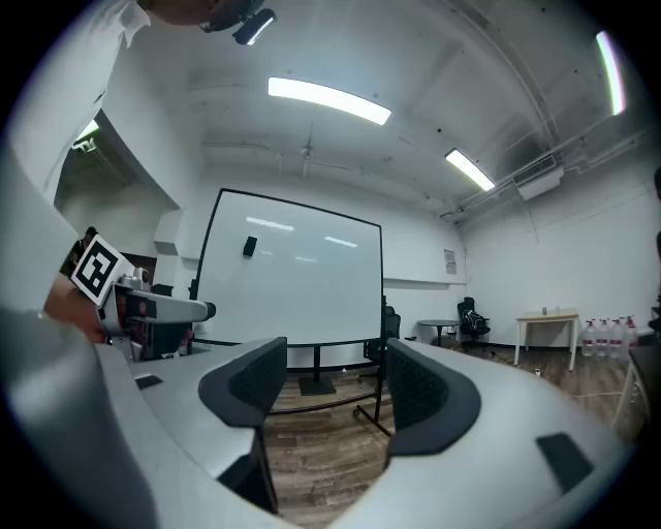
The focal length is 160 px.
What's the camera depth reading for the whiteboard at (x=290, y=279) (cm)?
About 90 centimeters
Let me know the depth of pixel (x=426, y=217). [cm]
About 325 centimeters
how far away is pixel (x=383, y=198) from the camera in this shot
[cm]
About 297 centimeters
